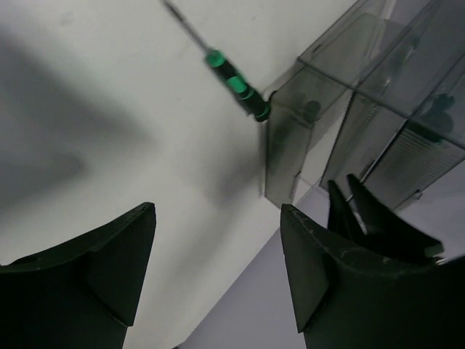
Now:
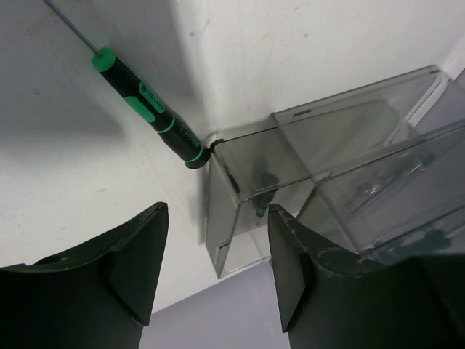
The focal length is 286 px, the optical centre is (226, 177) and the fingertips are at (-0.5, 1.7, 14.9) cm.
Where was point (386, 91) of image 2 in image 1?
[363, 7]
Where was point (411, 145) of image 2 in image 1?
[401, 39]
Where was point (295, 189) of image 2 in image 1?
[339, 102]
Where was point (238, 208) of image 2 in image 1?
[312, 128]
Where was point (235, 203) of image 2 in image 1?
[309, 126]
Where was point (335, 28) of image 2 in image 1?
out of view
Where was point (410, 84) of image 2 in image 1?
out of view
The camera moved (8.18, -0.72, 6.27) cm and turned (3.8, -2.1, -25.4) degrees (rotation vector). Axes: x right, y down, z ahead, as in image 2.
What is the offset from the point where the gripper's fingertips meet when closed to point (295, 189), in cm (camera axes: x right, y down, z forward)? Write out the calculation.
Same point in image 1: (339, 102)
Lens distortion: small
Corrected for the turn = (339, 102) rotated by (-3.8, 2.1, 25.4) degrees = (367, 178)
Shift in x = 367 - 295 = 72 px
Pixels from centre = 367 - 226 = 141 px
Depth = (focal length * move right - pixels from centre * move ahead) / shift = (286 * 8.18 - 141 * 6.27) / 72 = (2339.48 - 884.07) / 72 = 1455.41 / 72 = 20.2 cm
Right of the camera = (x - centre x) * depth / focal length = (295 - 226) * 20.2 / 286 = 4.9 cm
Down from the camera = (y - centre y) * depth / focal length = (189 - 177) * 20.2 / 286 = 0.8 cm
Offset = (right, down, depth) - fingertips = (4.9, 0.8, 20.2) - (-0.5, 1.7, 14.9) = (5.4, -0.9, 5.3) cm
Is that point where the fingertips would close? no
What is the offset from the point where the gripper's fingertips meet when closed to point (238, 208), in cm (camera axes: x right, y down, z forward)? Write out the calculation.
Same point in image 1: (312, 128)
Lens distortion: small
Corrected for the turn = (312, 128) rotated by (-3.8, 2.1, 25.4) degrees = (332, 190)
Shift in x = 332 - 238 = 94 px
Pixels from centre = 332 - 226 = 106 px
Depth = (focal length * move right - pixels from centre * move ahead) / shift = (286 * 8.18 - 106 * 6.27) / 94 = (2339.48 - 664.62) / 94 = 1674.86 / 94 = 17.8 cm
Right of the camera = (x - centre x) * depth / focal length = (238 - 226) * 17.8 / 286 = 0.7 cm
Down from the camera = (y - centre y) * depth / focal length = (208 - 177) * 17.8 / 286 = 1.9 cm
Offset = (right, down, depth) - fingertips = (0.7, 1.9, 17.8) - (-0.5, 1.7, 14.9) = (1.2, 0.2, 2.9) cm
Is that point where the fingertips would close? no
